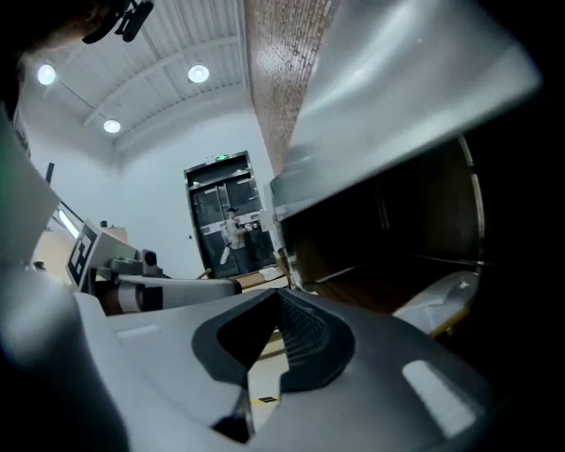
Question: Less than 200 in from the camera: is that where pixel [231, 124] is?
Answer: yes

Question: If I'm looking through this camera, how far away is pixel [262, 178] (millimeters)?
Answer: About 3376 mm.

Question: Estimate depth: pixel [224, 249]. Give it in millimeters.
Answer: 3326 mm from the camera.

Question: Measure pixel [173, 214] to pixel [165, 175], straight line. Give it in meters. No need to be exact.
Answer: About 1.21 m, straight-line.

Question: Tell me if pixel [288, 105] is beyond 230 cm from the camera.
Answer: no

